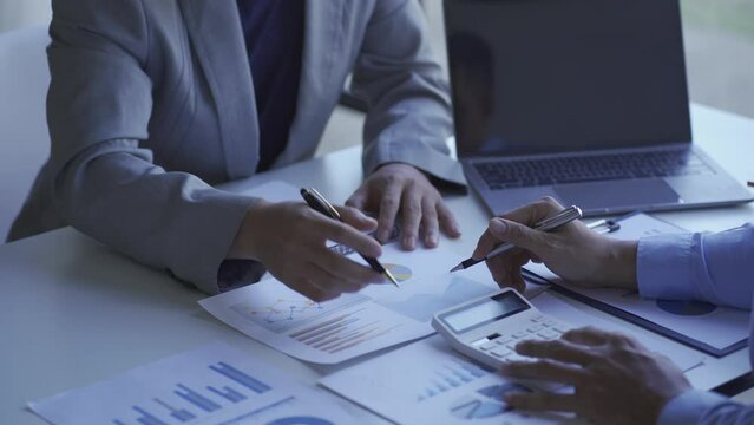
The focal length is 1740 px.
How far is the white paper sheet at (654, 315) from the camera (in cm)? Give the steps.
Edge pixels: (530, 263), (735, 350)
Real size ≈ 23.0 cm
Apparent size = √((735 - 530)² + (350 - 263)²) = 223 px
Distance = focal length · real size / apparent size = 1740 · 23.0 / 223 = 179.5 cm
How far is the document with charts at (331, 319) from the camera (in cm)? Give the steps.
Edge pixels: (221, 322), (459, 256)
Real size ≈ 25.5 cm
Apparent size = √((459 - 221)² + (322 - 256)²) = 247 px
Distance = focal length · real size / apparent size = 1740 · 25.5 / 247 = 179.6 cm
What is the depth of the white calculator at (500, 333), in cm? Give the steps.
Edge pixels: (432, 321), (570, 327)
Real size ≈ 13.8 cm
Apparent size = √((570 - 432)² + (327 - 321)²) = 138 px
Distance = focal length · real size / apparent size = 1740 · 13.8 / 138 = 174.0 cm
